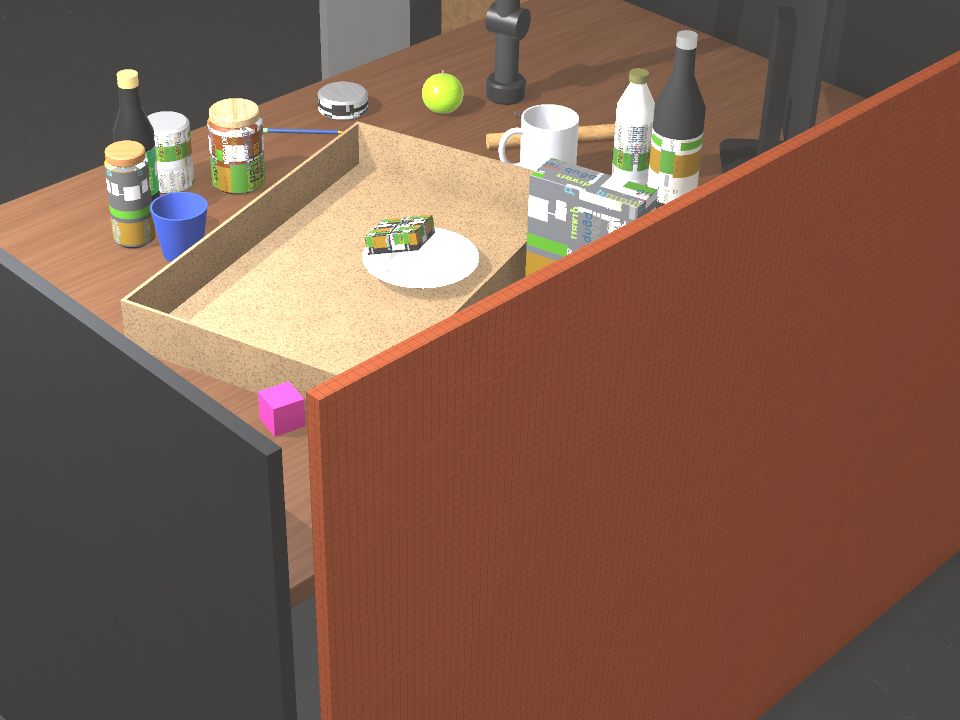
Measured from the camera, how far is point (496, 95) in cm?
291.9

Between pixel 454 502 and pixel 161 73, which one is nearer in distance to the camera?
pixel 454 502

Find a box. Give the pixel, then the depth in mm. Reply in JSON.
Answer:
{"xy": [400, 234], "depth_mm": 2417}

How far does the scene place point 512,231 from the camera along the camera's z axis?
257.8cm

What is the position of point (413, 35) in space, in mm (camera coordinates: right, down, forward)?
(-195, -952, 4994)

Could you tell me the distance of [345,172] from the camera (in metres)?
2.709

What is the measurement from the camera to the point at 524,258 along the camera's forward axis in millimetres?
2427

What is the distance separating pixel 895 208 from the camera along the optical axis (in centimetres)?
237.7

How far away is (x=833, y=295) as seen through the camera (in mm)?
2356

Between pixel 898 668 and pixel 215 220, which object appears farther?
pixel 898 668

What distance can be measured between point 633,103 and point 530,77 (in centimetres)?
43.5

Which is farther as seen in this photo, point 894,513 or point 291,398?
point 894,513

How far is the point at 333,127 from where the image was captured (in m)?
2.847

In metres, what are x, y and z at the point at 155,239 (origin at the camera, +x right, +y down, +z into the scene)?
(-0.484, -0.180, 2.542)

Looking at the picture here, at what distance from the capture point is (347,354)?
2.304 metres

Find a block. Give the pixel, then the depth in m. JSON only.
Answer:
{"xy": [281, 409], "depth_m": 2.140}

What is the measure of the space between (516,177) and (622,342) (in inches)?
25.70

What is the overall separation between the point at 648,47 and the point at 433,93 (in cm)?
49.3

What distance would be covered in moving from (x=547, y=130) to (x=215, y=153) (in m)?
0.513
